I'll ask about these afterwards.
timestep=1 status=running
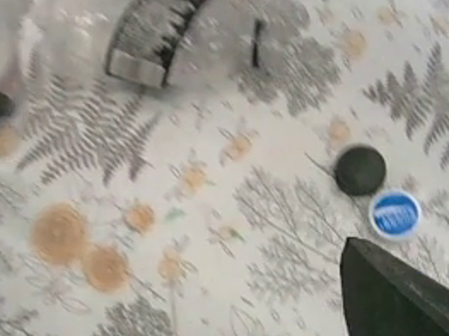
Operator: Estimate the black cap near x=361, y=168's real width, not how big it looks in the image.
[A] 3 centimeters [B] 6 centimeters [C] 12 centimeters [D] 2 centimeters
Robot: A
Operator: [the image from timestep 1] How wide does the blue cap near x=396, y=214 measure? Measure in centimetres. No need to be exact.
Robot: 3 centimeters
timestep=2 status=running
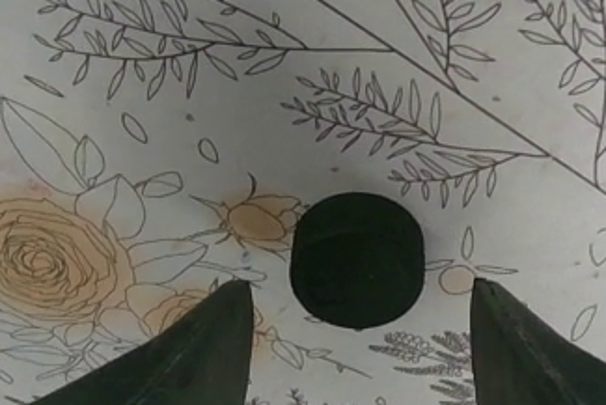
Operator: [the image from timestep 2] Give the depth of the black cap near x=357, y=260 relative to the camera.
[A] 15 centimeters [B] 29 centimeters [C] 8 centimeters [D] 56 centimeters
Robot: A
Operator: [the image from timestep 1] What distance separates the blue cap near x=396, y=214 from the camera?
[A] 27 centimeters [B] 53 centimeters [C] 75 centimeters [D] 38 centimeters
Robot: D
